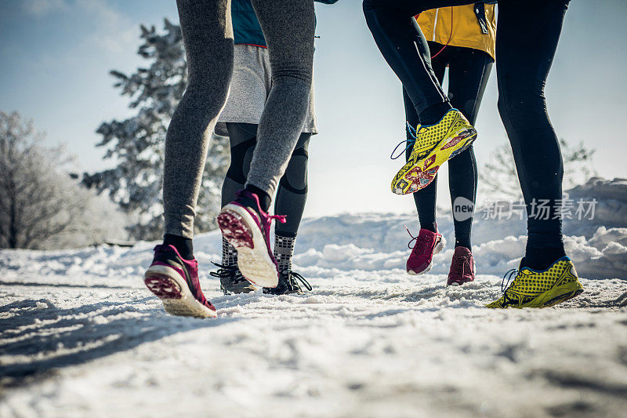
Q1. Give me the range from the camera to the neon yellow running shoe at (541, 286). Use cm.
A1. 116.4

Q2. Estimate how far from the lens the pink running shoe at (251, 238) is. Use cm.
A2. 99.5

